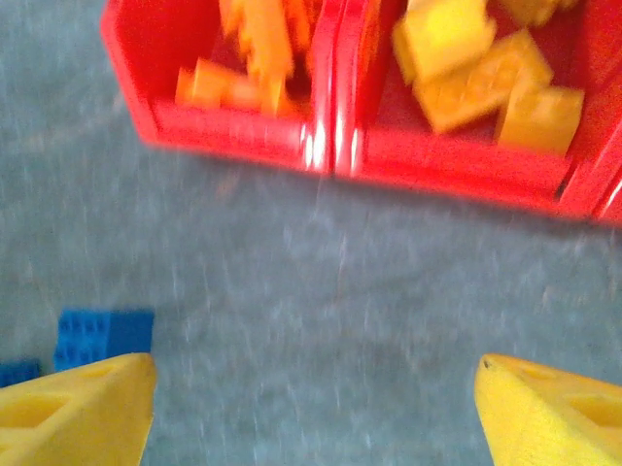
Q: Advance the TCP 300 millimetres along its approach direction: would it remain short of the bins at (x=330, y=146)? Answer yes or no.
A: no
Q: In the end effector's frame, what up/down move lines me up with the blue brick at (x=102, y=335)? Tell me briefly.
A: It's 66 millimetres down.
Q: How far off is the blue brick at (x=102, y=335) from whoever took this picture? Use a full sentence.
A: The blue brick at (x=102, y=335) appears at a camera distance of 200 millimetres.
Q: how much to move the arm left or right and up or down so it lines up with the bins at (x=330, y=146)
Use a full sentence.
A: For the TCP to aim directly at the bins at (x=330, y=146), the required in-plane correction is 7 millimetres right and 28 millimetres up.
